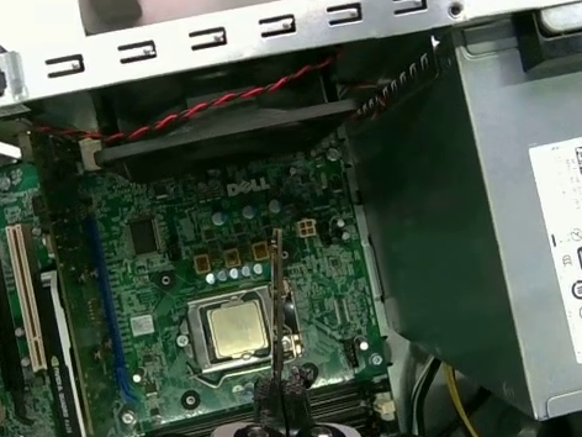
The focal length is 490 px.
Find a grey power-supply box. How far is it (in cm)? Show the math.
Position in the image: (502, 177)
Endpoints: (498, 25), (498, 395)
Span in the image = 395 - 25 = 370 px
True span ≈ 14.0 cm
Depth = focal length × true span / span in the image = 490 × 14.0 / 370 = 18.5 cm
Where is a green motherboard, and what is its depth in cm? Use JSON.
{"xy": [146, 278], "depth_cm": 30.2}
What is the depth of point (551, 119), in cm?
17.3
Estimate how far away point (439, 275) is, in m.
0.225
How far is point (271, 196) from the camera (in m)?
0.309
